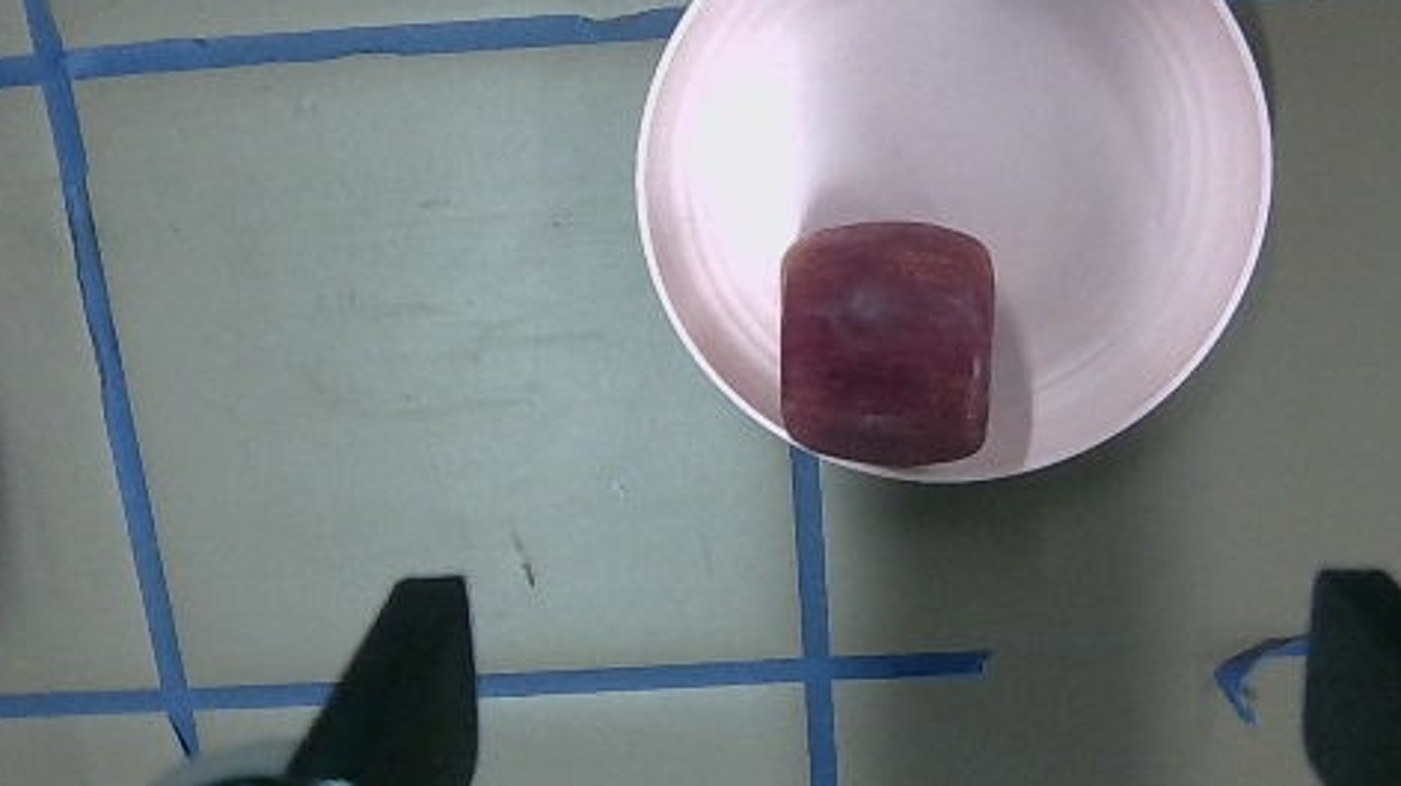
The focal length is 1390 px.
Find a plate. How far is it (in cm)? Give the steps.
Location: (972, 54)
Edge pixels: (636, 170), (1268, 170)
Size in the image = 1268 - 636 = 632 px
Physical size ≈ 19.5 cm
Depth = focal length × physical size / size in the image = 1390 × 19.5 / 632 = 42.9 cm
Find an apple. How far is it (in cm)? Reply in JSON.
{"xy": [886, 339], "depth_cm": 39.3}
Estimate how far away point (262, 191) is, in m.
0.463
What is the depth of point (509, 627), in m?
0.506
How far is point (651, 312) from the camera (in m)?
0.473
